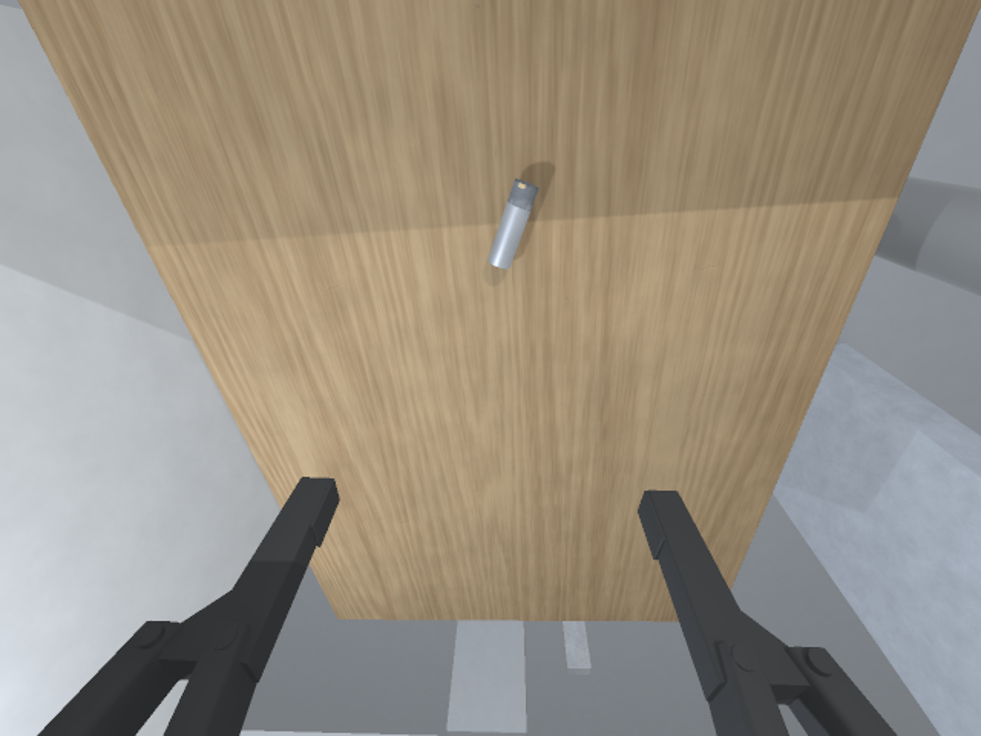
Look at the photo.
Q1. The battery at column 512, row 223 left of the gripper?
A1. no

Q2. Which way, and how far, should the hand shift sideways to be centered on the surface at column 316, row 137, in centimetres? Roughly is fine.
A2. 15 centimetres left

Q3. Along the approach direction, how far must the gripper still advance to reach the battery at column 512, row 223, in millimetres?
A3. 265 millimetres

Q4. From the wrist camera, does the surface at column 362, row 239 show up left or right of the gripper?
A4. left

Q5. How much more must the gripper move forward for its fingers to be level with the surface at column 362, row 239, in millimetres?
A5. 288 millimetres

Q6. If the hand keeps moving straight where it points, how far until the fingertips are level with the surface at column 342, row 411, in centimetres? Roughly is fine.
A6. 29 centimetres

